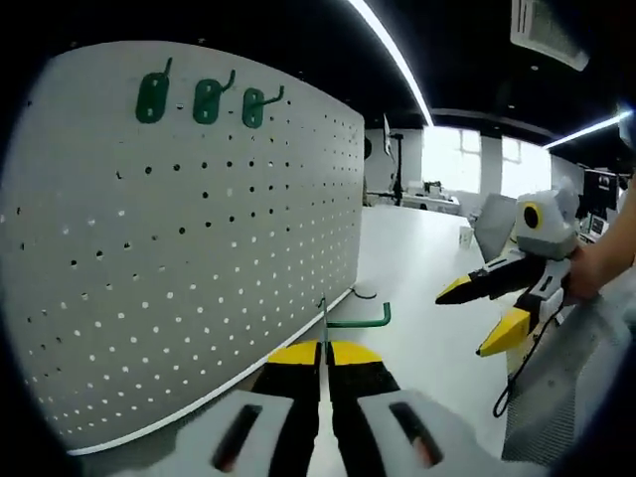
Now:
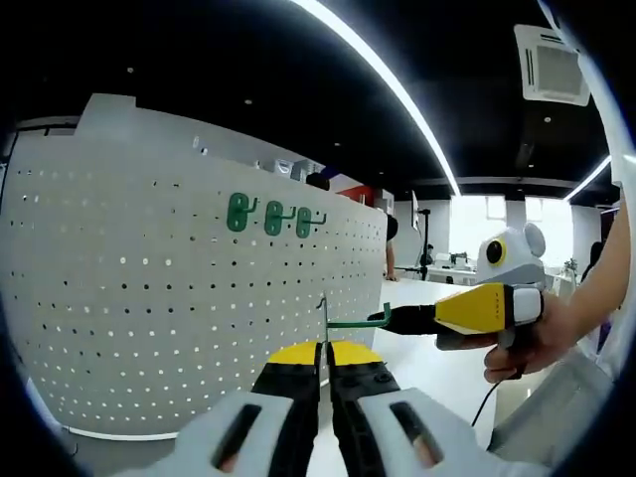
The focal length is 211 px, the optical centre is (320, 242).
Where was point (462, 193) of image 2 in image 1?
[435, 124]
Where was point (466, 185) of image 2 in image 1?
[440, 116]
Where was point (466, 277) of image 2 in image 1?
[441, 206]
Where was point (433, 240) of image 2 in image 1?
[406, 168]
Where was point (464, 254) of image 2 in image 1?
[438, 183]
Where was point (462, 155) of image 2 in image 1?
[437, 85]
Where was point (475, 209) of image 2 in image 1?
[448, 141]
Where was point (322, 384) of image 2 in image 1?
[303, 328]
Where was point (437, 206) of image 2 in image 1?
[409, 134]
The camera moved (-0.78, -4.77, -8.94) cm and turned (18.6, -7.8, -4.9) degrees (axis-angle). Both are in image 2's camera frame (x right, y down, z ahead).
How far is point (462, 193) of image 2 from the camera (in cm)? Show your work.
Same point in image 1: (435, 124)
Lens distortion: too large to triangulate
Depth by eye ≈ 462.9 cm
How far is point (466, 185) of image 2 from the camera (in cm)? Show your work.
Same point in image 1: (440, 116)
Lens distortion: too large to triangulate
Depth by eye ≈ 433.6 cm
